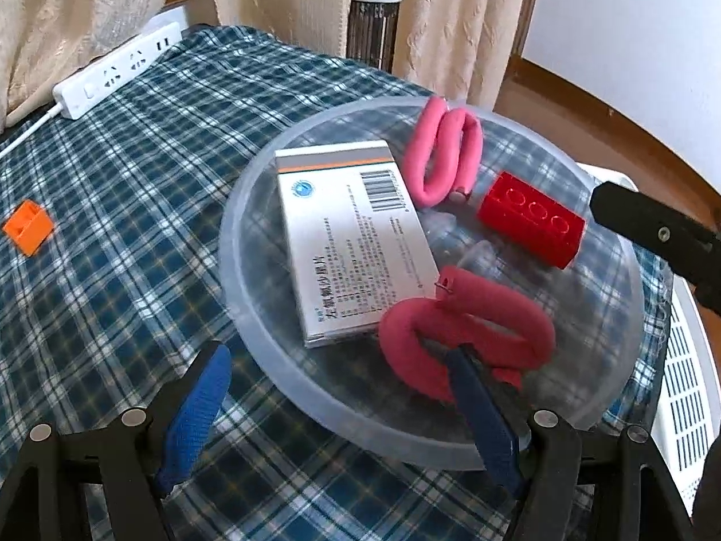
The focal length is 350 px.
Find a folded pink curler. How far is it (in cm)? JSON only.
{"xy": [443, 158], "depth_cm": 19.9}
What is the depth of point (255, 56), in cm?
35.2
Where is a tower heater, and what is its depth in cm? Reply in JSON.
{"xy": [375, 9], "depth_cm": 50.2}
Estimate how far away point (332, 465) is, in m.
0.125
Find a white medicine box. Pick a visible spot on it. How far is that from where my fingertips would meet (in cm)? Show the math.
Where the fingertips would meet: pixel (336, 342), depth: about 13.1 cm
White medicine box: pixel (354, 241), depth: about 15.7 cm
Forward = object depth - fingertip depth = 15.7 - 13.1 = 2.6 cm
Right of the fingertips: about 0.8 cm
Down from the fingertips: about -3.9 cm
Total distance = sqrt(forward^2 + right^2 + down^2) = sqrt(2.6^2 + 0.8^2 + (-3.9)^2) = 4.8 cm
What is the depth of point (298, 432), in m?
0.133
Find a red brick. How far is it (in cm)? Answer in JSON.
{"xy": [532, 221], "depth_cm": 17.9}
